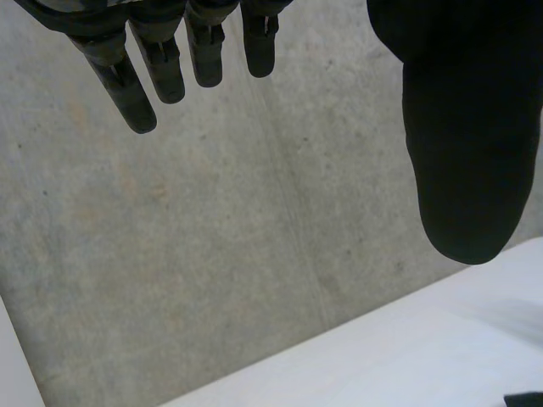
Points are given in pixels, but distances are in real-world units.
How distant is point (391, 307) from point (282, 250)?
0.297 metres

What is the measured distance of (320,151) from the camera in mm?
740

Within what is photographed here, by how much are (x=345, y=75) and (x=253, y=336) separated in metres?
0.613

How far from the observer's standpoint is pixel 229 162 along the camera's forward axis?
692 millimetres

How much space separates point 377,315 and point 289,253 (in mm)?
251

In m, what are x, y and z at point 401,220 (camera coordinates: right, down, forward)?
(0.310, 0.033, 0.796)

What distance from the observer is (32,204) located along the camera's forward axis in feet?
2.000

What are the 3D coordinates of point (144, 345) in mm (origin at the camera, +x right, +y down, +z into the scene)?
(-255, 278, 661)

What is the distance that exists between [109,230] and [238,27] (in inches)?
19.16

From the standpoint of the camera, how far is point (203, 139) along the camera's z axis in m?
0.678

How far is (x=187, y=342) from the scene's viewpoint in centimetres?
68.1

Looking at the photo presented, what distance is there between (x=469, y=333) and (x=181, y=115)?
707 millimetres

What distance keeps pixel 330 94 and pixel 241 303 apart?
497mm

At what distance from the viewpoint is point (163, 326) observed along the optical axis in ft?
2.194

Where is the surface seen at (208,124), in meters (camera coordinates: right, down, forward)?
(-0.131, -0.168, 0.679)

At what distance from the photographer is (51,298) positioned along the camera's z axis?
62.0cm

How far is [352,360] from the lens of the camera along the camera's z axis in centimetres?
64.8

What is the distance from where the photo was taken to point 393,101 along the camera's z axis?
0.782 metres
